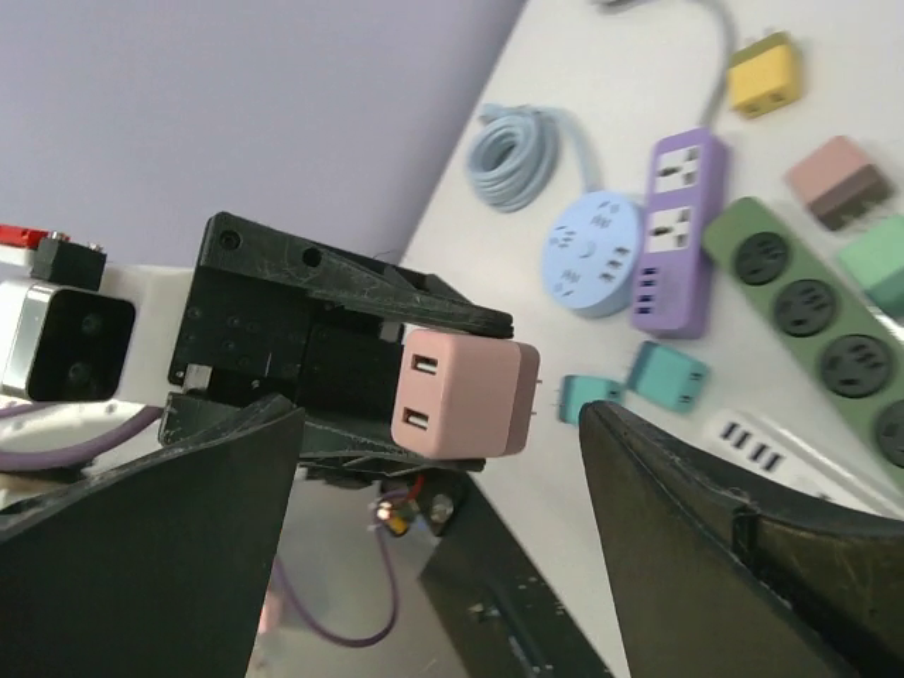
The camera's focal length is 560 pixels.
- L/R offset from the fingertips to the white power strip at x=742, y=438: right 18.7 cm
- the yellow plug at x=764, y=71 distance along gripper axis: 31.6 cm
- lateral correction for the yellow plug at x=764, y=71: right
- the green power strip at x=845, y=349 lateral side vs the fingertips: right
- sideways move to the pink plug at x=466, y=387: right 0.8 cm
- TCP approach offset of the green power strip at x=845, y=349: 11.4 cm
